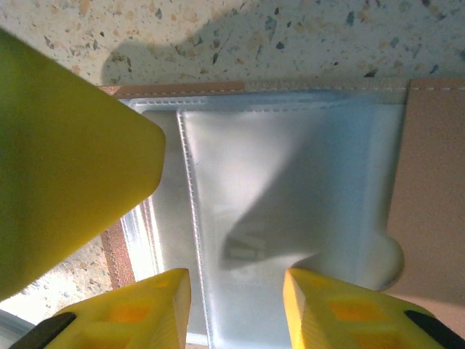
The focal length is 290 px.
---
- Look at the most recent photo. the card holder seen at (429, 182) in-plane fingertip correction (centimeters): right 6, then up 4
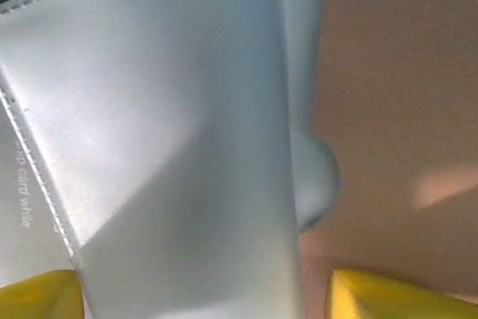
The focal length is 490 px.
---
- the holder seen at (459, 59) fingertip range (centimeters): 6
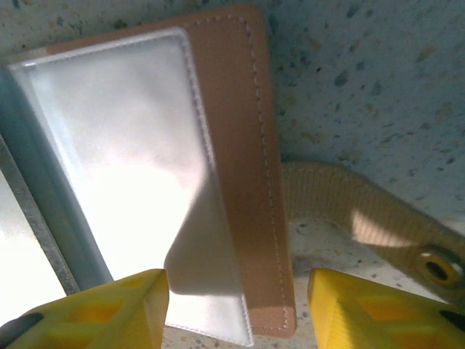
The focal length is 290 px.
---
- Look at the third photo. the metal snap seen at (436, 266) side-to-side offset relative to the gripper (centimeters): right 6
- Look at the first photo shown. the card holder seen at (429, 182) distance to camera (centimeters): 8
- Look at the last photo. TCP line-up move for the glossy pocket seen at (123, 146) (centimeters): left 3, then up 4
